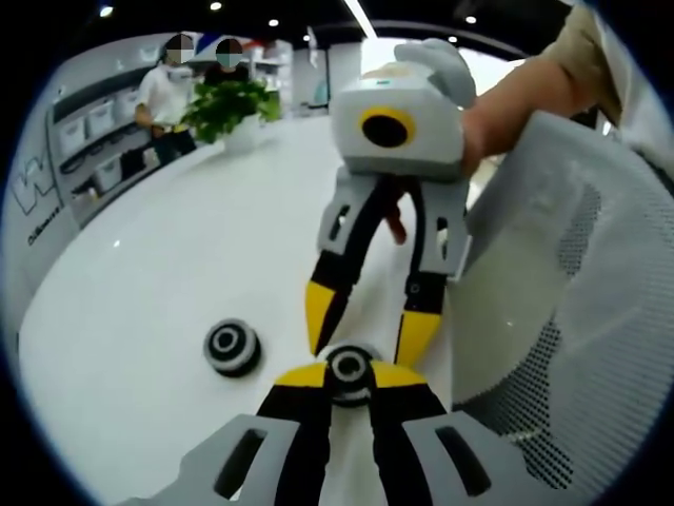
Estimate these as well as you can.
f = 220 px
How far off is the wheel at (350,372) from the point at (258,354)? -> The wheel at (350,372) lies at a distance from the point at (258,354) of about 0.068 meters.
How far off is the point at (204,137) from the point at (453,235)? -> The point at (204,137) lies at a distance from the point at (453,235) of about 0.810 meters.
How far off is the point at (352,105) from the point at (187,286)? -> The point at (352,105) lies at a distance from the point at (187,286) of about 0.229 meters.
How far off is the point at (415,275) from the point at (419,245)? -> The point at (415,275) lies at a distance from the point at (419,245) of about 0.019 meters.
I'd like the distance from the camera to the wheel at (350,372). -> In this image, the depth of the wheel at (350,372) is roughly 0.121 meters.
